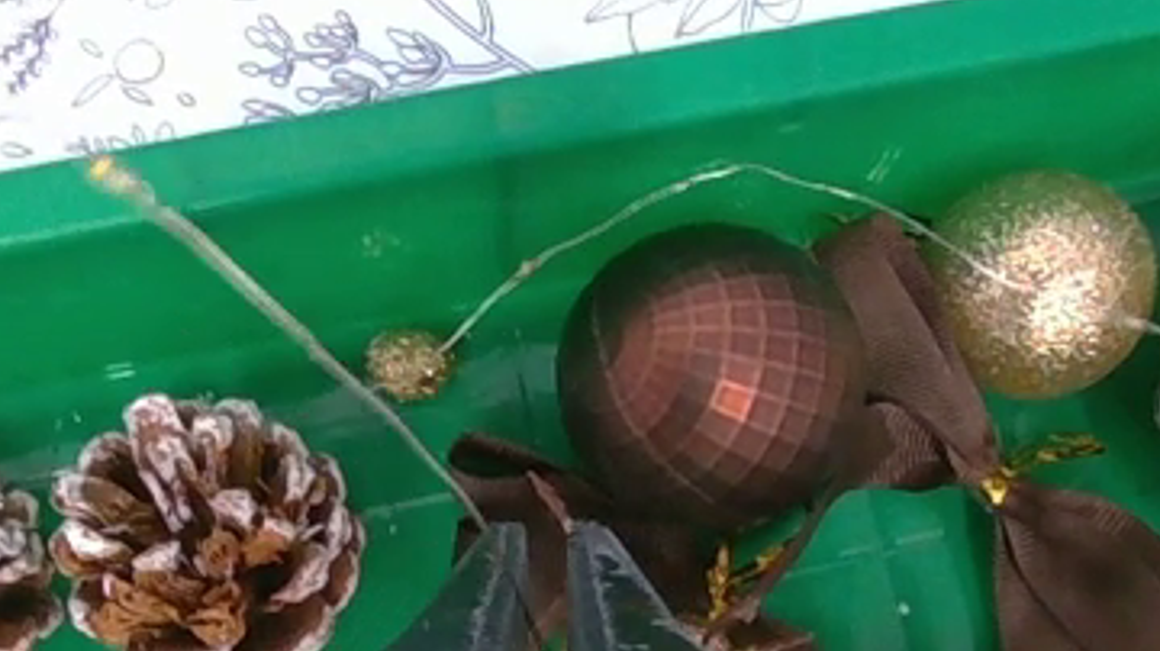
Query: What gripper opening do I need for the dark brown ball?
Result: Roughly 4.5 cm.
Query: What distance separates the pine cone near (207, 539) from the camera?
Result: Roughly 17.7 cm.
